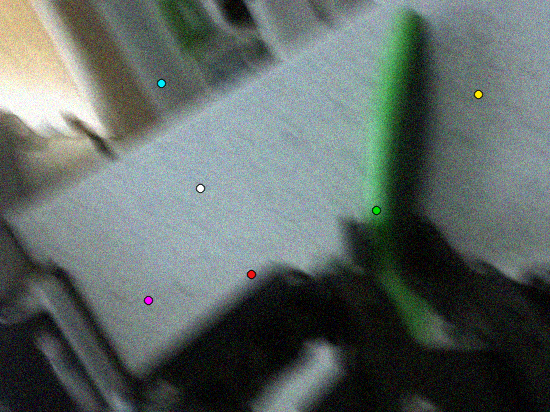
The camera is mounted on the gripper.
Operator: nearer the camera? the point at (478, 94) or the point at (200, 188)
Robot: The point at (478, 94).
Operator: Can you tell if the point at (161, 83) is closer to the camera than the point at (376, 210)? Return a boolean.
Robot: False
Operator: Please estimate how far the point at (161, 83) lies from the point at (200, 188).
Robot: 6.3 in.
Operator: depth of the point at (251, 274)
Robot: 7.5 in.
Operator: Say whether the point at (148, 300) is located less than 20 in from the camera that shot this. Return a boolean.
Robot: True
